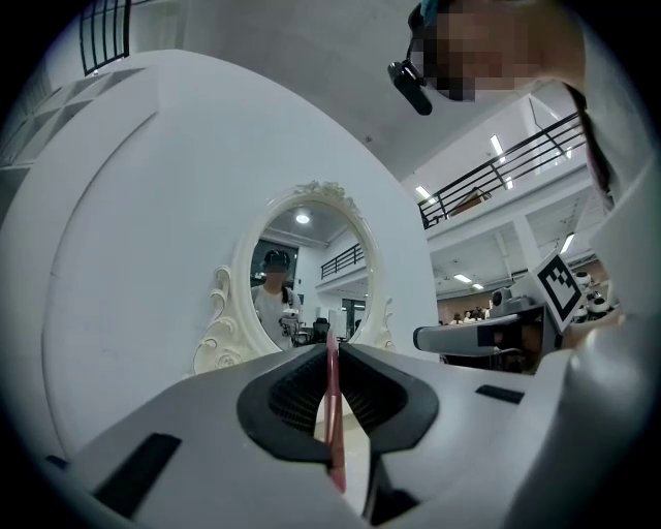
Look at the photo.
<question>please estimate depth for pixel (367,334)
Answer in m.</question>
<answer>Roughly 0.514 m from the viewpoint.</answer>
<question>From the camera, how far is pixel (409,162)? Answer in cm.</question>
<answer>About 344.5 cm from the camera.</answer>
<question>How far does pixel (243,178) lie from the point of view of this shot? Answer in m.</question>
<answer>Roughly 0.478 m from the viewpoint.</answer>
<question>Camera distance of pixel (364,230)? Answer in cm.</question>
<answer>Approximately 64.2 cm.</answer>
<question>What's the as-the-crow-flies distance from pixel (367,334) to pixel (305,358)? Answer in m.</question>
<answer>approx 0.488 m</answer>
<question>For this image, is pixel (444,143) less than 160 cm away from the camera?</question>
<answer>No</answer>
